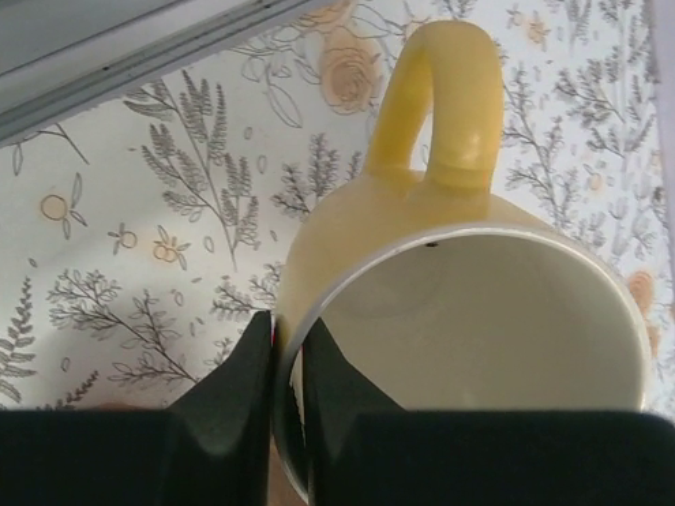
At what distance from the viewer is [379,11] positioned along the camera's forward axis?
9.34 inches

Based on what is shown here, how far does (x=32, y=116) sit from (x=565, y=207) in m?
0.265

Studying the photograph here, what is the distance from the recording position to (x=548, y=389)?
0.495 feet

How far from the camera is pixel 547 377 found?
15.2cm

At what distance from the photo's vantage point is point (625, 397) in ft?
0.437

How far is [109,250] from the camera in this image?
20.3cm

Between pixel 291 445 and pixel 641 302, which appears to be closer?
pixel 291 445

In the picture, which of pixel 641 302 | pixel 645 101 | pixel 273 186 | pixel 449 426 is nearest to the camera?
pixel 449 426

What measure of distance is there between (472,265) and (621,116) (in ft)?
0.713

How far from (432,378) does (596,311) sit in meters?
0.047

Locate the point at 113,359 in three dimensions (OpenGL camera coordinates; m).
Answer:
(-0.083, -0.040, -0.213)

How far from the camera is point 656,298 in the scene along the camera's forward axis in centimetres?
39.6

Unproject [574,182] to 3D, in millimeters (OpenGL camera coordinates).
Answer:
(128, 38, -324)

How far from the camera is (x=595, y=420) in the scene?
3.6 cm

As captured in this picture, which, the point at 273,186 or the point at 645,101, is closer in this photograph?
the point at 273,186

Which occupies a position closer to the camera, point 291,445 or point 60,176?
point 291,445

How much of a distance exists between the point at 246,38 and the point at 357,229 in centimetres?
12.5

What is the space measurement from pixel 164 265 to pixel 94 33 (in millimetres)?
88

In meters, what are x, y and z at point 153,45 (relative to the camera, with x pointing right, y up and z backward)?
(-0.066, 0.074, -0.204)

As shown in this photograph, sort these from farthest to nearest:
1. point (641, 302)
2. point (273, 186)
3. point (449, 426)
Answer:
point (641, 302) → point (273, 186) → point (449, 426)

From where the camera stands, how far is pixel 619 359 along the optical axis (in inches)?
5.30

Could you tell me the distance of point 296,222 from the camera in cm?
24.0

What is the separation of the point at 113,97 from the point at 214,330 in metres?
0.096
